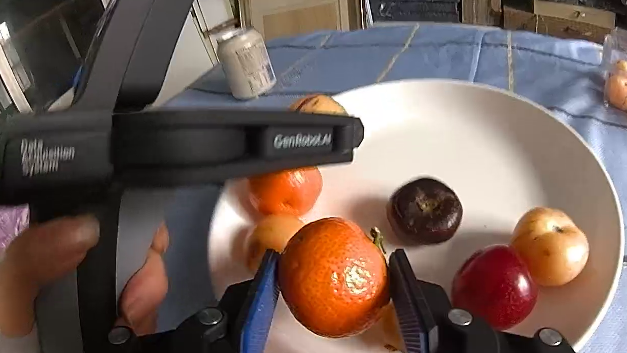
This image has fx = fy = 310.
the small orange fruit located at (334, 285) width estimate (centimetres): 4.1
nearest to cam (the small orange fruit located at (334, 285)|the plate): small orange fruit
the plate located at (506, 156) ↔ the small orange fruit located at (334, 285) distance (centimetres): 18.3
